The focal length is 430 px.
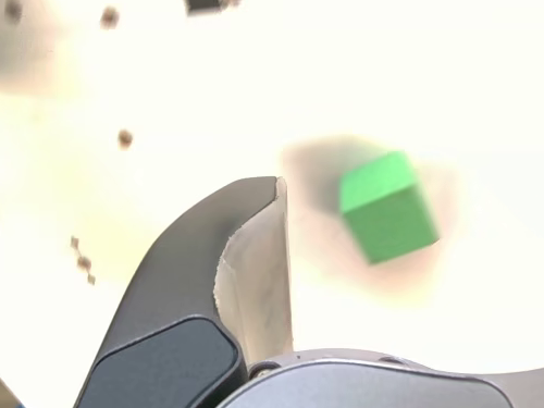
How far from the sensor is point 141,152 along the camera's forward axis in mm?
261

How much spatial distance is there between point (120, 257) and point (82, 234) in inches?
1.22

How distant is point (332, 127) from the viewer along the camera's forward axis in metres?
0.238

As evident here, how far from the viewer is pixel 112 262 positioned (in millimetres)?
317

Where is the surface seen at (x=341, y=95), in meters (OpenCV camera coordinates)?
(0.037, -0.058, 0.227)

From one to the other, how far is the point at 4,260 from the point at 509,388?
1.196ft

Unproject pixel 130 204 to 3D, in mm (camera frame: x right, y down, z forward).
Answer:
(-94, 0, 284)

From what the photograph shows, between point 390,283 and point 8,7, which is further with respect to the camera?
point 390,283

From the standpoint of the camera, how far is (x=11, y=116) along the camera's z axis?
0.257 m

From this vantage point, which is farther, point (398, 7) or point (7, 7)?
point (7, 7)

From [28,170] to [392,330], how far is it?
0.924 ft

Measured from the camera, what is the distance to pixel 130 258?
0.312m

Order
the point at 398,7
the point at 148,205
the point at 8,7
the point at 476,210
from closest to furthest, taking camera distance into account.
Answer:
the point at 398,7
the point at 8,7
the point at 476,210
the point at 148,205

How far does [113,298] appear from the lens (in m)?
0.339

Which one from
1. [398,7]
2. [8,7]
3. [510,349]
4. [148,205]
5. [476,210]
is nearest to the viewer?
[398,7]

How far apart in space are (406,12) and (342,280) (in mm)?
175

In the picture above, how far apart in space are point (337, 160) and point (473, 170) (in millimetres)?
78

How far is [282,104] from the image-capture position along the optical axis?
234 millimetres

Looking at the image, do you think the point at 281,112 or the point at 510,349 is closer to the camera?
the point at 281,112

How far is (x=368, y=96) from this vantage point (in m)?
0.226

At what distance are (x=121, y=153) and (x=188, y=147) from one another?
0.044 meters

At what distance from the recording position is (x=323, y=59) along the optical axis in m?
0.218

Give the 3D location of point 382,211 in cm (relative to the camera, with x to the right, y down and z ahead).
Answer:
(5.7, 0.4, 21.7)
